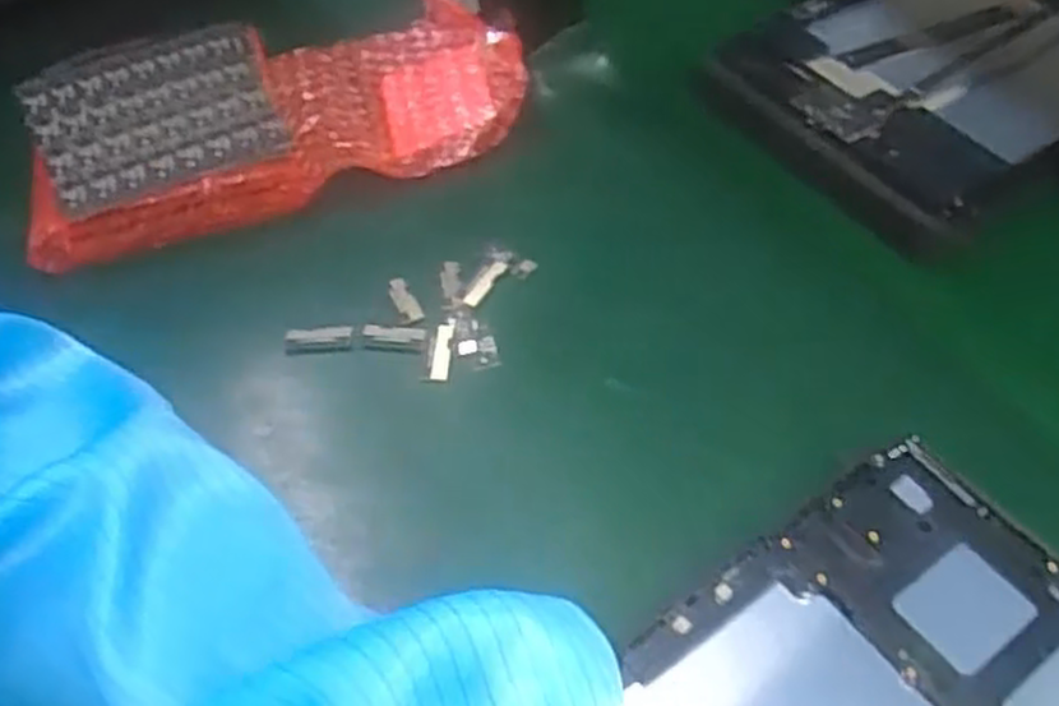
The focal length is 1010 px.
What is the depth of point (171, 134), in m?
0.459
